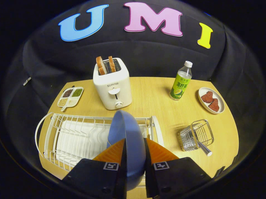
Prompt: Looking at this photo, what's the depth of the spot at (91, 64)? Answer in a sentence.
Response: In this image, the depth of the spot at (91, 64) is roughly 48 cm.

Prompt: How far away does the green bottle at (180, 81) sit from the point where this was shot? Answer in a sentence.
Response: The range from the camera to the green bottle at (180, 81) is 32 cm.

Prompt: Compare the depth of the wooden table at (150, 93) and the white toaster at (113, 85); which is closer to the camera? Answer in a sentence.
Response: Looking at the wooden table at (150, 93) and the white toaster at (113, 85), the camera sits closer to the white toaster.

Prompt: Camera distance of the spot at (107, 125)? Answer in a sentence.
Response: The z-distance from the camera to the spot at (107, 125) is 32 cm.

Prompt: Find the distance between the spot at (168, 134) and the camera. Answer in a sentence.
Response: The camera depth at the spot at (168, 134) is 30 cm.

